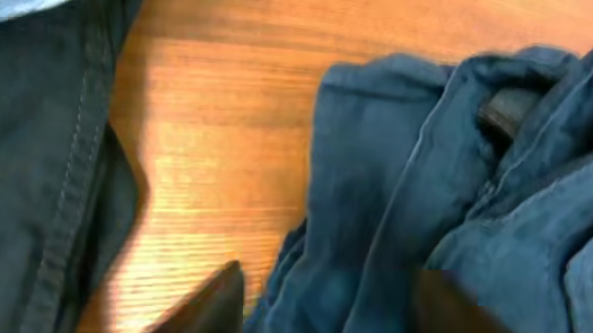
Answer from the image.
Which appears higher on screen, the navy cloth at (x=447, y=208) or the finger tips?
the navy cloth at (x=447, y=208)
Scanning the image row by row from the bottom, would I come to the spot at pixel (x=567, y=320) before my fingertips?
yes
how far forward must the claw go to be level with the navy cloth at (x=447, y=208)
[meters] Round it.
0.08 meters
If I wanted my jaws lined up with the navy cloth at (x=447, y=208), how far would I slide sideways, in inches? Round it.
2 inches right
